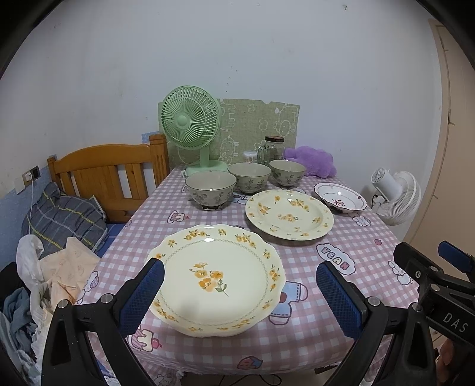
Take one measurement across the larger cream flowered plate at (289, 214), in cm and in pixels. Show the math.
True span ~ 20.4 cm
Endpoints: (245, 203), (333, 226)
Apparent span = sqrt((333 - 245)**2 + (226 - 203)**2) = 91 px
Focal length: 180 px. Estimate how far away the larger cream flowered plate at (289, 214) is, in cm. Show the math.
Depth = focal length * true span / apparent span = 180 * 20.4 / 91 = 40.4 cm
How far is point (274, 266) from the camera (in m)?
0.27
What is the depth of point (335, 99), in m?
0.61
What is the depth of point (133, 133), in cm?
69.5
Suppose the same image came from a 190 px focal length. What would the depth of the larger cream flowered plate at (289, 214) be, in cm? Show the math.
Depth = focal length * true span / apparent span = 190 * 20.4 / 91 = 42.6 cm
